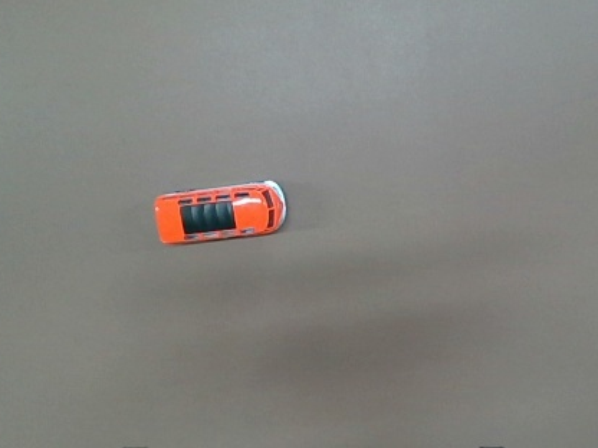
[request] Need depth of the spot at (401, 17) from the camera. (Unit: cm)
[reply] approximately 55.1 cm
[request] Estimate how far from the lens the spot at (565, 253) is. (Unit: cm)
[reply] approximately 57.0 cm
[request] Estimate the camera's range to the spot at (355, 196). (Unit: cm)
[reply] approximately 58.2 cm
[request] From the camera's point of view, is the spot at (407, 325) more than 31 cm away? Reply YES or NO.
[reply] YES
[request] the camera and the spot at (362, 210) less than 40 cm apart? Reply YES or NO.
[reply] NO
